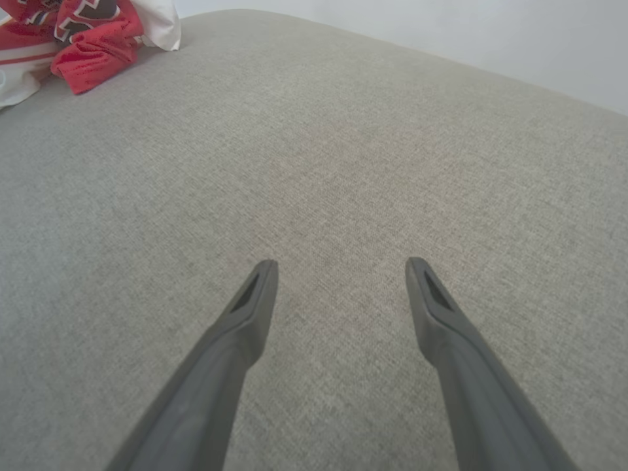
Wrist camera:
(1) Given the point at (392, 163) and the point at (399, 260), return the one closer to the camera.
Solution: The point at (399, 260)
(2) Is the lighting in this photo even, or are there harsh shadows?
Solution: The lighting is soft and fairly even, with no harsh shadows.
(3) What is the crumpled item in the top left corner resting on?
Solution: A greyish-beige, textured surface.
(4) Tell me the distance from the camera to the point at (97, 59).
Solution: 30.3 centimetres
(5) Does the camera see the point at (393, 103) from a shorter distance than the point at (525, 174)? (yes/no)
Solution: No
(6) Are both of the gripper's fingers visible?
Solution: Yes, both are visible.
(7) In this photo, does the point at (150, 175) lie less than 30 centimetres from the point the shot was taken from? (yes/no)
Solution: Yes
